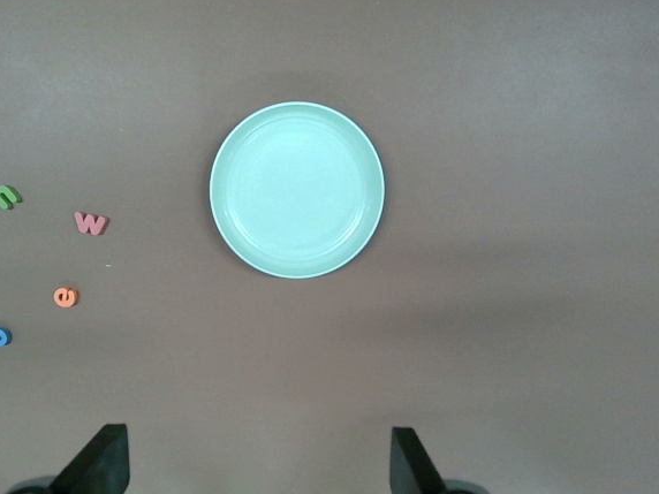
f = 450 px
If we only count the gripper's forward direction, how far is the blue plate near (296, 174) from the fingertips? 0.374 m
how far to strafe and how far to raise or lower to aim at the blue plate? 0.018 m right; 0.134 m up
